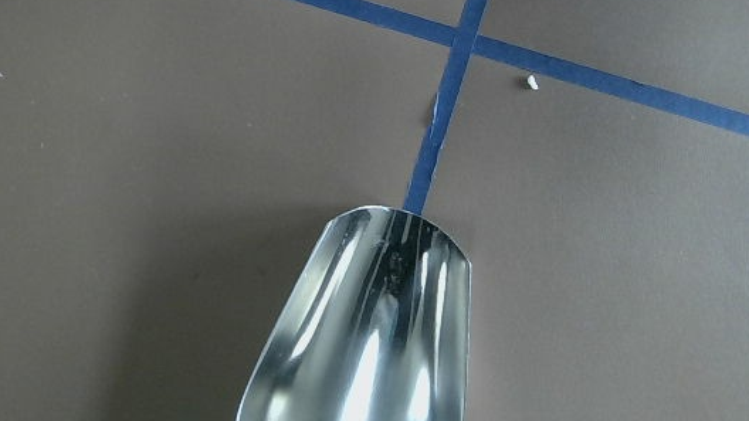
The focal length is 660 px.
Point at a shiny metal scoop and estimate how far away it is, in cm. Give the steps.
Pixel: (351, 404)
Edges: (266, 346), (467, 353)
Size in the image = sqrt((467 - 266)**2 + (353 - 346)**2) = 201 px
True size ~ 9.3 cm
Distance from the camera = focal length * true size / size in the image = 660 * 9.3 / 201 = 30.5 cm
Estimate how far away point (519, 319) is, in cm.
31.9
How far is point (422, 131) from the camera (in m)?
0.320
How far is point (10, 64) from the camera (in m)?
0.323
